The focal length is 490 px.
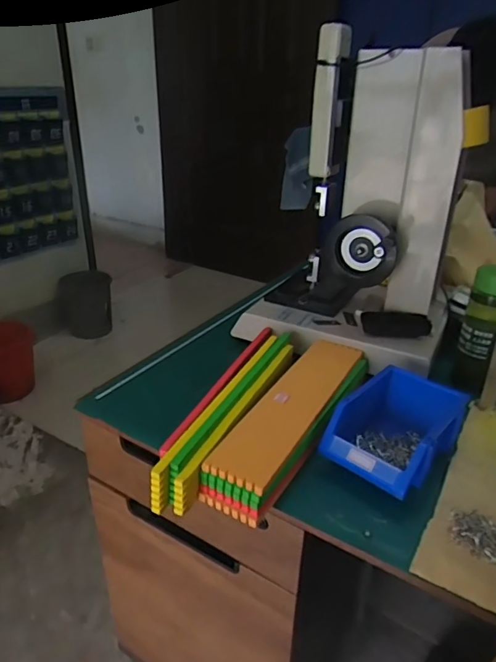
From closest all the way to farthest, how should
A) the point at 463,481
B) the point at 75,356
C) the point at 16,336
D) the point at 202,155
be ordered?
the point at 463,481
the point at 16,336
the point at 75,356
the point at 202,155

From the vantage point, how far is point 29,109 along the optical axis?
204.9cm

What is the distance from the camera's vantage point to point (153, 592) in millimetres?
886

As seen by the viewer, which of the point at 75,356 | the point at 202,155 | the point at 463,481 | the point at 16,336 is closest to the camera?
the point at 463,481

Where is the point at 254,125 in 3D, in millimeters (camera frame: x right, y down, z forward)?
(32, -1024, 2453)

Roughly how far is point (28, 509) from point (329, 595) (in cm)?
99.4

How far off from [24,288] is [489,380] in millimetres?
2118

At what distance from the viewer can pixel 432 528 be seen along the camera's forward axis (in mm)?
564

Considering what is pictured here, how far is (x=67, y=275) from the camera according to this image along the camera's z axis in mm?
2451

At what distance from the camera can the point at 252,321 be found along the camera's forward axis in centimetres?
91.0

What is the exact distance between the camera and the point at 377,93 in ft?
2.569

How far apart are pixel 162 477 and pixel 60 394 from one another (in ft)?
5.821

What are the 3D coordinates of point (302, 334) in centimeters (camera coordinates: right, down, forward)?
(9.4, 0.6, 84.7)

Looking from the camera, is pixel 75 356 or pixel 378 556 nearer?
pixel 378 556

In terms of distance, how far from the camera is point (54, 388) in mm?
2204

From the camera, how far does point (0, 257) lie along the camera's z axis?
2.170 metres

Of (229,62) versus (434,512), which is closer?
(434,512)

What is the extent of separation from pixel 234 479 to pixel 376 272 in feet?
1.474

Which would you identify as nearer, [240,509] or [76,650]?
[240,509]

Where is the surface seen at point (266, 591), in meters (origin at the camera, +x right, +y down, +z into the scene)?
(0.026, 0.366, 0.693)

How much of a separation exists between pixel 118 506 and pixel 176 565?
0.446 feet

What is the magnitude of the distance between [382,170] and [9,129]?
1.786 metres

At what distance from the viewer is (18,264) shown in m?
2.242
